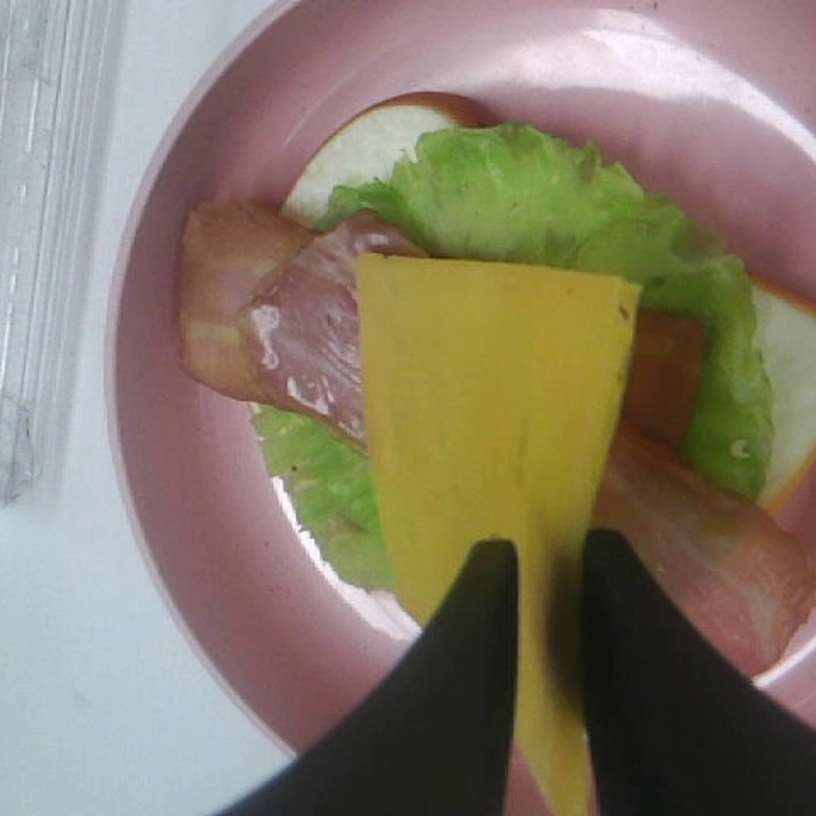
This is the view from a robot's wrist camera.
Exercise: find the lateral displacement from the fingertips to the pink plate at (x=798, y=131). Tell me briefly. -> Maybe 5.5 centimeters right.
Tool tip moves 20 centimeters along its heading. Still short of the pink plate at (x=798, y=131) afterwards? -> No
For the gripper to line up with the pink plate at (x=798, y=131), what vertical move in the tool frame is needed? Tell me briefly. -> Jog 5.7 centimeters up.
